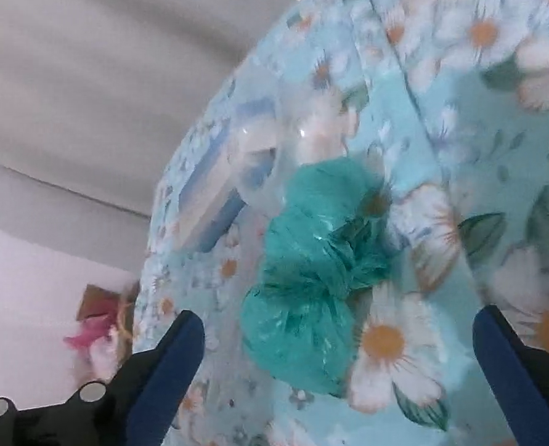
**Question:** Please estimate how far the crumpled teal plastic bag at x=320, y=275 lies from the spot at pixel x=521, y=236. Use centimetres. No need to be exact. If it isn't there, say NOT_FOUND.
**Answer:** ~9cm

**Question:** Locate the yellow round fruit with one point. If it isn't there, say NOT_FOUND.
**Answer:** NOT_FOUND

